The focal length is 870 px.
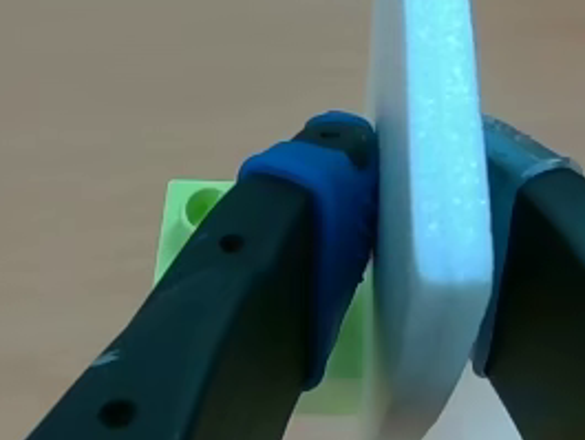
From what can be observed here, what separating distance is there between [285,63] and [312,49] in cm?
1.6

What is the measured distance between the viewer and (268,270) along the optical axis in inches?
3.46

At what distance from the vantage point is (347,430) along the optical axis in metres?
0.289

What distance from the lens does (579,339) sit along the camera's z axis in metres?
0.087

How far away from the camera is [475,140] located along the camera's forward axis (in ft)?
0.277

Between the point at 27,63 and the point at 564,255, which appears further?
the point at 27,63

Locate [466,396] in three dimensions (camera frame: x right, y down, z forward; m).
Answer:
(0.059, 0.058, 0.298)

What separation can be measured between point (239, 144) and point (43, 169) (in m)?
0.081

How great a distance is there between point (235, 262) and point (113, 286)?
9.63 inches

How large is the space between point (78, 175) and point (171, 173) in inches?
1.48

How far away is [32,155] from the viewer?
365mm

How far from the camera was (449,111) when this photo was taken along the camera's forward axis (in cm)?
8.5

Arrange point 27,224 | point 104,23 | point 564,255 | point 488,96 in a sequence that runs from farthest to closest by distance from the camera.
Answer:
point 104,23 > point 488,96 > point 27,224 > point 564,255

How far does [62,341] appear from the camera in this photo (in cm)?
30.9

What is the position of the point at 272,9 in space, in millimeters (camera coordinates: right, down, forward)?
(-10, -107, 434)

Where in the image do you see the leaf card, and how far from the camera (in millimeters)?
(422, 5), 91 millimeters

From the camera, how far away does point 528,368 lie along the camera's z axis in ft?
0.325

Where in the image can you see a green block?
(193, 211)

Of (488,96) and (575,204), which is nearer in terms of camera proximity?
(575,204)
